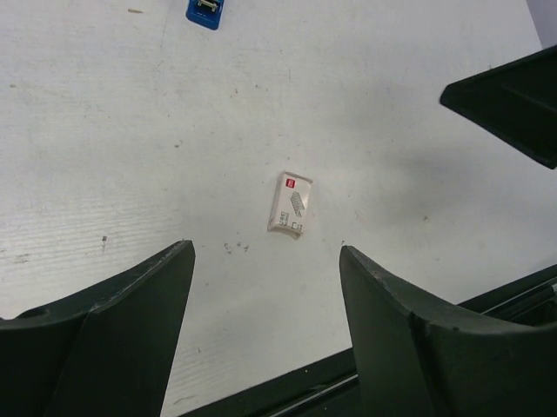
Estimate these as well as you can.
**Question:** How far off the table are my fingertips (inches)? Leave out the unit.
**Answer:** 5.9

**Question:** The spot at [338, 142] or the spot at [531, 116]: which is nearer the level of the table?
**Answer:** spot at [338, 142]

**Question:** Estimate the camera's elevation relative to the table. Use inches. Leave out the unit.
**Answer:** 11.3

